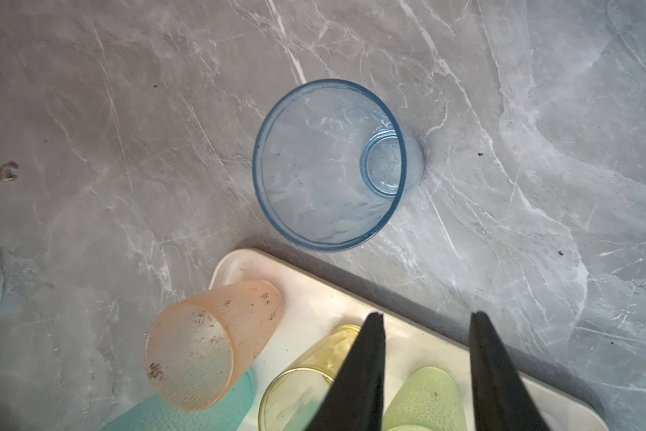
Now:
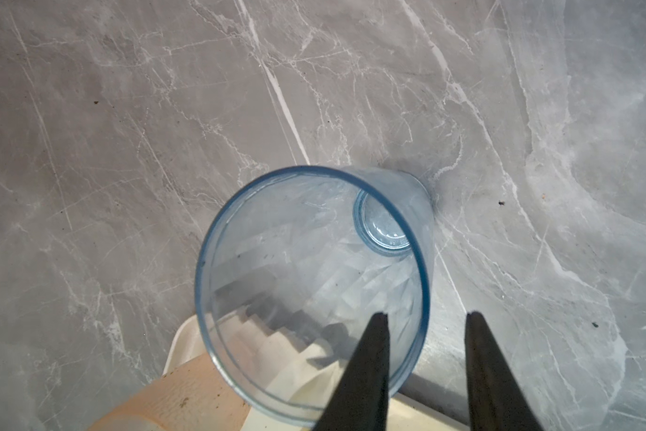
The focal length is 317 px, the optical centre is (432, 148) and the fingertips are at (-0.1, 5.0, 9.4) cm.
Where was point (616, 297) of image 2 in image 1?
[577, 229]
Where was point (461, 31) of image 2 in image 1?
[444, 18]
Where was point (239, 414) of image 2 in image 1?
[268, 324]
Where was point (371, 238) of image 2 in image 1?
[373, 185]
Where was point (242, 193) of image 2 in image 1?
[270, 114]
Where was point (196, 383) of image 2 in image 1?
[235, 293]
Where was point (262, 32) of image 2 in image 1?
[288, 25]
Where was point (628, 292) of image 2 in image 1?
[587, 224]
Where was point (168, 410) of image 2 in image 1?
[216, 304]
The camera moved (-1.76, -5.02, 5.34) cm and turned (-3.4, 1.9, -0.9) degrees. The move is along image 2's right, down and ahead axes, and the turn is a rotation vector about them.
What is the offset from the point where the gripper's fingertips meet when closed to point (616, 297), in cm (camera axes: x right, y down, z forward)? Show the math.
Same point in image 1: (577, 229)
Lens distortion: small
Without the rotation = (577, 229) rotated by (3.4, -1.9, 0.9) degrees = (562, 210)
Disparity in y = 210 - 297 = -87 px
Pixels from centre = 210 - 148 = 62 px
Depth = (focal length · move down - pixels from centre · move ahead) / disparity = (317 · (-5.02) - 62 · 5.34) / (-87) = (-1591.34 - 331.08) / (-87) = -1922.42 / (-87) = 22.1 cm
Right of the camera ≈ 12.9 cm
Down from the camera ≈ 9.7 cm
From the fingertips = (right, down, depth) - fingertips = (12.9, 9.7, 22.1) - (-0.1, 5.0, 9.4) = (13.0, 4.7, 12.7) cm
If I closed now, would that point be between the fingertips? no
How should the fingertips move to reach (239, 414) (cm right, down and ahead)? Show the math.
Same point in image 1: (268, 324)
Lens distortion: small
Without the rotation = (268, 324) rotated by (3.4, -1.9, 0.9) degrees = (257, 300)
Disparity in y = 300 - 414 = -114 px
Pixels from centre = 300 - 148 = 152 px
Depth = (focal length · move down - pixels from centre · move ahead) / disparity = (317 · (-5.02) - 152 · 5.34) / (-114) = (-1591.34 - 811.68) / (-114) = -2403.02 / (-114) = 21.1 cm
Right of the camera ≈ -12.9 cm
Down from the camera ≈ 16.6 cm
From the fingertips = (right, down, depth) - fingertips = (-12.9, 16.6, 21.1) - (-0.1, 5.0, 9.4) = (-12.8, 11.6, 11.7) cm
If I closed now, would that point be between the fingertips? no
